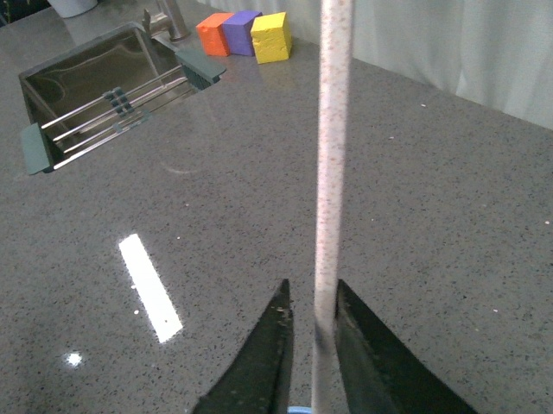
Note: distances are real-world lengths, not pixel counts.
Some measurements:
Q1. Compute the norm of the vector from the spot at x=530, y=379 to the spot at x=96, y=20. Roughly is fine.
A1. 1325 mm

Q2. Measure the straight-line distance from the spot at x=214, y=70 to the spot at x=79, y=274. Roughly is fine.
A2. 438 mm

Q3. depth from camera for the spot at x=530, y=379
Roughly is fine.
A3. 237 mm

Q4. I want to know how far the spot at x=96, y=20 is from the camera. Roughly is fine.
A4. 1068 mm

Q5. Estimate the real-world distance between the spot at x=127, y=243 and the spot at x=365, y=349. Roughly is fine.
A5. 388 mm

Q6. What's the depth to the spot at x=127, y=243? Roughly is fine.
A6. 406 mm

